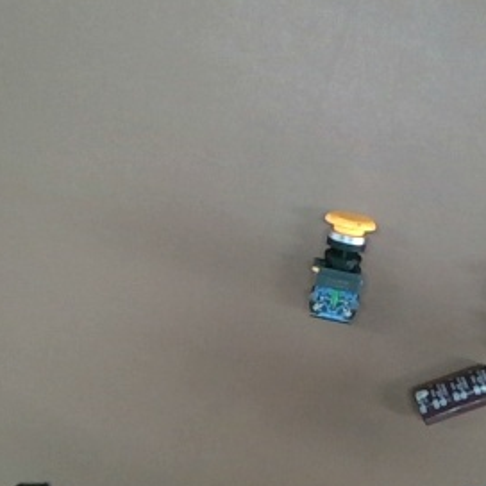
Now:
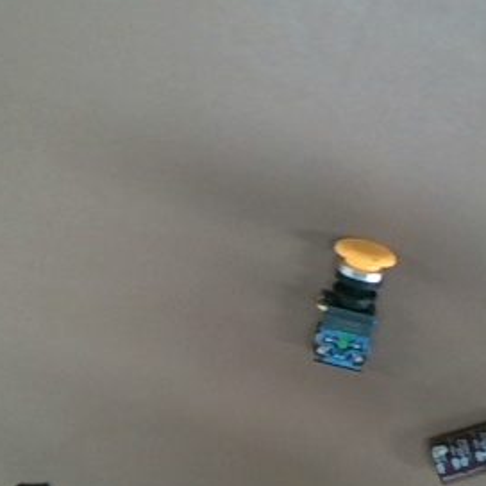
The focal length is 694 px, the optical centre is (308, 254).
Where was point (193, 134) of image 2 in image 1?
[203, 128]
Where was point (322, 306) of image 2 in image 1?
[316, 268]
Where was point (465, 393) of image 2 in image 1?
[442, 345]
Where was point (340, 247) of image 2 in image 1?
[329, 217]
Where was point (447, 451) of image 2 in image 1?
[428, 394]
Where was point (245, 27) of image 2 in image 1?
[245, 38]
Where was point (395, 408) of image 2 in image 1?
[382, 360]
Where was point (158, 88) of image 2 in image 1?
[173, 90]
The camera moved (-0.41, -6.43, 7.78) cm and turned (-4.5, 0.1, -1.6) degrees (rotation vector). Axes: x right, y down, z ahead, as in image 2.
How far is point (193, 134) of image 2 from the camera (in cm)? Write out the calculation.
In image 1: (203, 128)
Lens distortion: small
With the camera's turn undone = (203, 128) rotated by (4.5, -0.1, 1.6) degrees = (204, 68)
Shift in y = 68 - 134 = -66 px
Pixels from centre = 68 - 254 = -186 px
Depth = (focal length * move down - pixels from centre * move ahead) / shift = (694 * (-6.43) - (-186) * 7.78) / (-66) = (-4462.42 - (-1447.08)) / (-66) = -3015.34 / (-66) = 45.7 cm
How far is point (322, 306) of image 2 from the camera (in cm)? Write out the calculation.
In image 1: (316, 268)
Lens distortion: small
With the camera's turn undone = (316, 268) rotated by (4.5, -0.1, 1.6) degrees = (315, 214)
Shift in y = 214 - 306 = -92 px
Pixels from centre = 214 - 254 = -40 px
Depth = (focal length * move down - pixels from centre * move ahead) / shift = (694 * (-6.43) - (-40) * 7.78) / (-92) = (-4462.42 - (-311.2)) / (-92) = -4151.22 / (-92) = 45.1 cm
